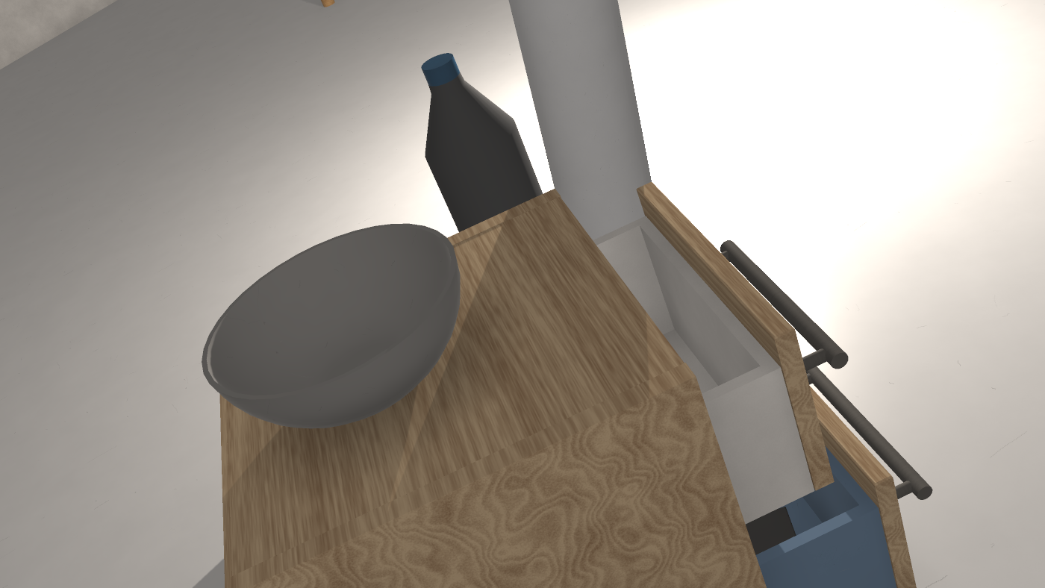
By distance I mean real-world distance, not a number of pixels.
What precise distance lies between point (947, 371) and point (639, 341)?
0.409 m

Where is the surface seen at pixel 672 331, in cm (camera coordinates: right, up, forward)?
(10.9, -2.7, 76.2)

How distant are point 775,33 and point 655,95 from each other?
0.643 feet

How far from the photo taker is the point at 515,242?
67.7 centimetres

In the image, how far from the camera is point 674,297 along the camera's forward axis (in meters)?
0.708

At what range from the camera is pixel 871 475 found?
61.8 cm

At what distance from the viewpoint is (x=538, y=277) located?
0.634 meters

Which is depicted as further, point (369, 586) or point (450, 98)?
point (450, 98)

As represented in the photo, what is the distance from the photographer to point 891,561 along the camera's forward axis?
0.650 metres

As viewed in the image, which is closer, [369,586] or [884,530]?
[369,586]

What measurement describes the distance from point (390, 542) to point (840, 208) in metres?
0.718

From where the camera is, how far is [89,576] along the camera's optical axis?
1.016 m

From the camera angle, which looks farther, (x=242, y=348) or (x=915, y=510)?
(x=915, y=510)

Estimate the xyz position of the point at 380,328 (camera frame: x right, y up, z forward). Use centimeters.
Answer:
(-8.7, -2.1, 63.9)

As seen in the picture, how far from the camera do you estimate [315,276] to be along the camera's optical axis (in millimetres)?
646

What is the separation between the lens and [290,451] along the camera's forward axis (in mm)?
579

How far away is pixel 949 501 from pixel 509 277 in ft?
1.192
